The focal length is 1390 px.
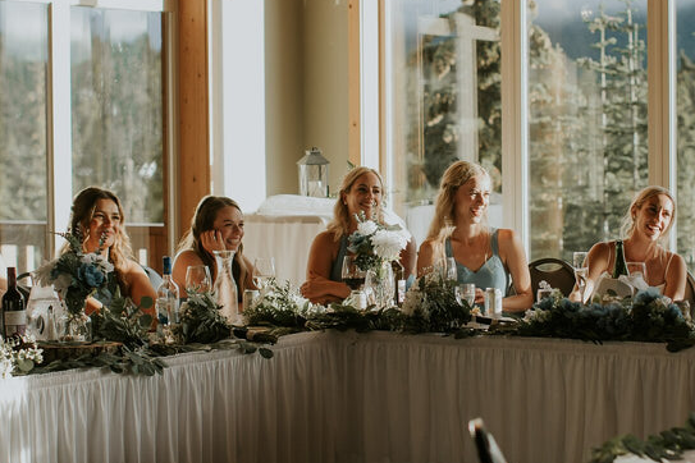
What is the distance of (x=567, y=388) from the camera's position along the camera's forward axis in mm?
5162

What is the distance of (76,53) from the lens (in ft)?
26.7

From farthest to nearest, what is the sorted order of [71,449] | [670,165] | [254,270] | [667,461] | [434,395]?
[670,165] → [254,270] → [434,395] → [71,449] → [667,461]

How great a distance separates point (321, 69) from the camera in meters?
9.12

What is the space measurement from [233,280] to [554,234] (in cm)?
274

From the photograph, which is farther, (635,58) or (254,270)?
(635,58)

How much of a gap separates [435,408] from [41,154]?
3.39 m

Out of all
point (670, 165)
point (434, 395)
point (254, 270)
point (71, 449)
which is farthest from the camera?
point (670, 165)

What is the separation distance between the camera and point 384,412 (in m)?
5.65

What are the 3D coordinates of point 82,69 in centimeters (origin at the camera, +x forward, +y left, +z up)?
(818, 153, 94)

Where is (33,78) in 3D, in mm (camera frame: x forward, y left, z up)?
(7878, 1739, 852)

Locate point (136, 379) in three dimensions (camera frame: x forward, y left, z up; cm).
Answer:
(486, 72, -51)

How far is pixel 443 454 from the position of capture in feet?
18.1

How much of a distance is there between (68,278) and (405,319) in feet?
4.39

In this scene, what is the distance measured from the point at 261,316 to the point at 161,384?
0.94 m

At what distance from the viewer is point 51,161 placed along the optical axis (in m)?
7.96

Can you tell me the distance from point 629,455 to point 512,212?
5.64 meters

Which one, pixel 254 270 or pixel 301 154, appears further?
pixel 301 154

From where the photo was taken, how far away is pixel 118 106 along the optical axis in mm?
8405

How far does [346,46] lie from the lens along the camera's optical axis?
8.97 meters

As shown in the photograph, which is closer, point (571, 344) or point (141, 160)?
point (571, 344)

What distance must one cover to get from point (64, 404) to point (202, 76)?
4.22 meters

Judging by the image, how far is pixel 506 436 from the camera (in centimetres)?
533
